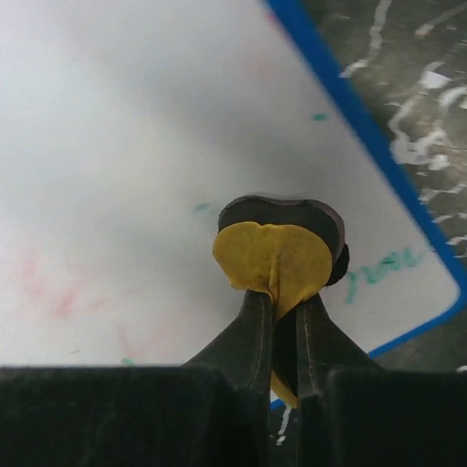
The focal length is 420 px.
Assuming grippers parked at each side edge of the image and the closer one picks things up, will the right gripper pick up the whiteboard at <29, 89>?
no

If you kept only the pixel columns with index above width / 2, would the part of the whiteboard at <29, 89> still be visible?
no

